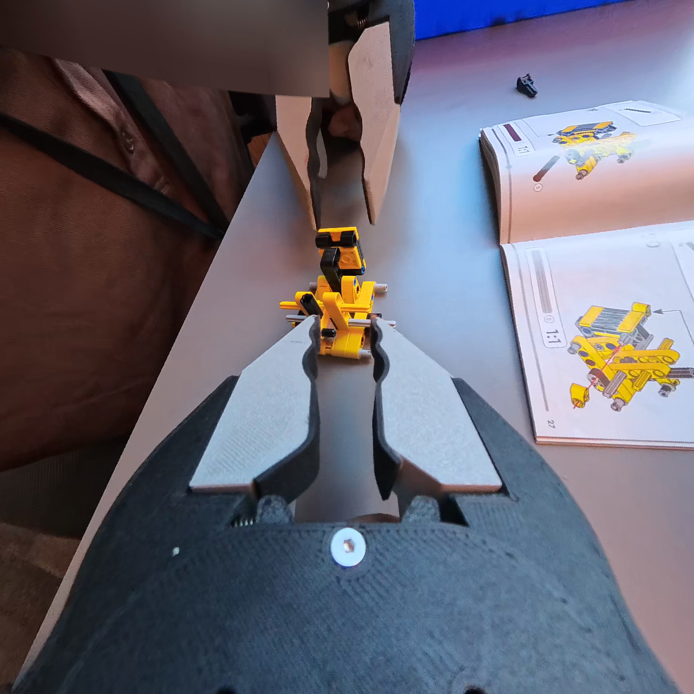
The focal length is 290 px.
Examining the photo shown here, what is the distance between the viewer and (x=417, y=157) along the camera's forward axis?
0.799ft

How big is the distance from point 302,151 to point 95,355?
0.658ft

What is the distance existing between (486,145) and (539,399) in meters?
0.183

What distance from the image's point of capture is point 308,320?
0.128 meters

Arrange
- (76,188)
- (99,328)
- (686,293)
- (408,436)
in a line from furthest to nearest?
(99,328)
(76,188)
(686,293)
(408,436)

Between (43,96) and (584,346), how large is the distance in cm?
32.8

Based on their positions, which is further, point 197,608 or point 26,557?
point 26,557

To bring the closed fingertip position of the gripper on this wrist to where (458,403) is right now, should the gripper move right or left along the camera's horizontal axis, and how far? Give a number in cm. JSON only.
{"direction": "right", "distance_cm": 3.3}

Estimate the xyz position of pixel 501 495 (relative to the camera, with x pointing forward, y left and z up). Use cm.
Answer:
(6.2, -3.3, -3.2)

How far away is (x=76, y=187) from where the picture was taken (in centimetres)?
18.4

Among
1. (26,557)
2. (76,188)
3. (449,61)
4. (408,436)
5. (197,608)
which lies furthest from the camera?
(26,557)

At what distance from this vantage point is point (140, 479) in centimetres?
6.4

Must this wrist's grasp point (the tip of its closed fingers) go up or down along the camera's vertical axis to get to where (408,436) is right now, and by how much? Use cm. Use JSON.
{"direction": "down", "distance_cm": 3.7}

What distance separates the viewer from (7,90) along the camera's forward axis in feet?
0.511

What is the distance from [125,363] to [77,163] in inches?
5.31

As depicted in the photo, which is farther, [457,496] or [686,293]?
[686,293]

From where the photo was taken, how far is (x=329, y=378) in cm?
17.8

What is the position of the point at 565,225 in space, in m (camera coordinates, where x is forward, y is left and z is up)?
(0.174, -0.130, 0.073)

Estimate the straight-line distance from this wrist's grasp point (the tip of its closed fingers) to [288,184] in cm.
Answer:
19.4

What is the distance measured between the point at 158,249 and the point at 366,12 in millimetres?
210

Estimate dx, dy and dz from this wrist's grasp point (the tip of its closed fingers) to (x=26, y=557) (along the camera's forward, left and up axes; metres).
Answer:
(0.771, 1.017, -0.681)

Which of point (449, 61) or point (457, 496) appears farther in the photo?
point (449, 61)

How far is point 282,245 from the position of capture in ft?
0.792

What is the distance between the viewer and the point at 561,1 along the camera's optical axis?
266 mm

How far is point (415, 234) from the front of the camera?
20.9 cm

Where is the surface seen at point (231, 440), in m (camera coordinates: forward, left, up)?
(0.073, 0.029, -0.023)

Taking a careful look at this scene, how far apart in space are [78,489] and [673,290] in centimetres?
42.9
